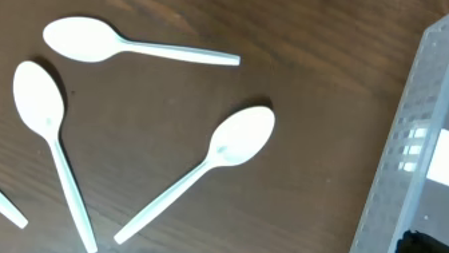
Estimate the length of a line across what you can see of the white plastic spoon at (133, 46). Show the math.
True size ≈ 17.0 cm
Edge pixels: (43, 32), (237, 64)
Size in the image = √((237 − 43)² + (64 − 32)²) = 197 px
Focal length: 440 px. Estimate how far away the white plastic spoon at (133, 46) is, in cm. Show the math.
Distance from the camera = focal length × true size / size in the image = 440 × 17.0 / 197 = 38.0 cm
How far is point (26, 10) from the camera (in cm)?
38.4
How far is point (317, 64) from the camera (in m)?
0.383
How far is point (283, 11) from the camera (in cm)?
38.8
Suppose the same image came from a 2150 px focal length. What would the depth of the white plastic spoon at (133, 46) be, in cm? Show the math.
Distance from the camera = focal length × true size / size in the image = 2150 × 17.0 / 197 = 185.5 cm
